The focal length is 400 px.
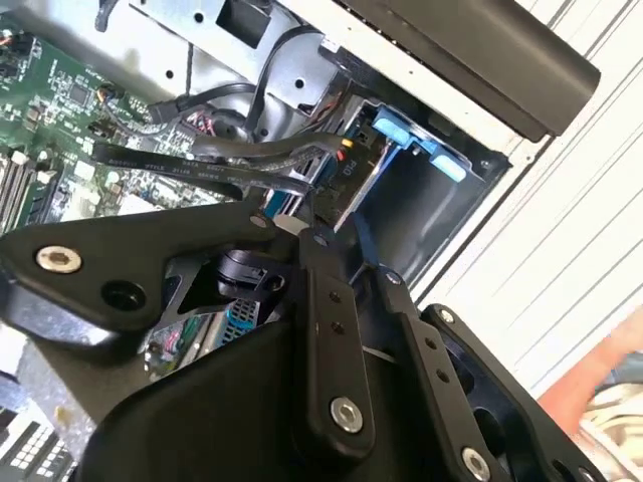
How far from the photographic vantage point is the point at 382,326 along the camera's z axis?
0.334 feet

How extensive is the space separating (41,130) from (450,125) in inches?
11.84

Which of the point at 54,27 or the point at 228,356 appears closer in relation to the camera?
the point at 228,356

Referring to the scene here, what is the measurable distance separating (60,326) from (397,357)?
2.59 inches

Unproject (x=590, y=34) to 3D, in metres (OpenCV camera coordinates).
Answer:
(0.203, -0.154, 0.296)

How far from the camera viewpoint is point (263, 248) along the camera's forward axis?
0.344 feet

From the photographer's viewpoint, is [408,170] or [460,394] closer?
[460,394]

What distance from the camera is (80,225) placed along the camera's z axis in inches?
2.95

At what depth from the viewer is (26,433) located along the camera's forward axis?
334 millimetres

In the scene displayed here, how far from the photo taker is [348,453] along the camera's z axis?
0.058 m

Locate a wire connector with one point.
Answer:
[288,215]

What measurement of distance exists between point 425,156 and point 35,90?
0.286m

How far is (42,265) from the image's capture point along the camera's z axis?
0.209 ft

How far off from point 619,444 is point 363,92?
666 mm

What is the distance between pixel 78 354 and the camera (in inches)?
2.50

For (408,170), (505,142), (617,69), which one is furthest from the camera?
(617,69)

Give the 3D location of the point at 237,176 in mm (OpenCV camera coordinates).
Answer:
(-32, -25, 154)

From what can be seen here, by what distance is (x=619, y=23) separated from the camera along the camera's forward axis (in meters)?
0.293
